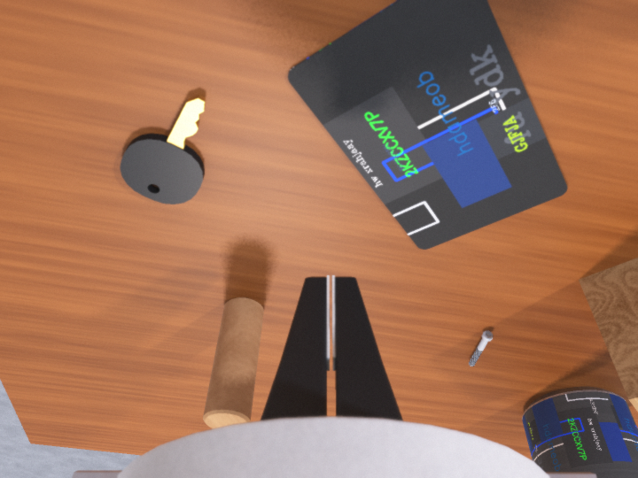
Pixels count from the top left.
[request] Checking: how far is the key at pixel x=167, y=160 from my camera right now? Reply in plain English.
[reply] Around 0.162 metres.
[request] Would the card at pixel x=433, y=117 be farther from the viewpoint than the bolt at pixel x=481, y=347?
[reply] no
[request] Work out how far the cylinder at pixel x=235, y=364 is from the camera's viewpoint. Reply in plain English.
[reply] Depth: 0.194 metres.
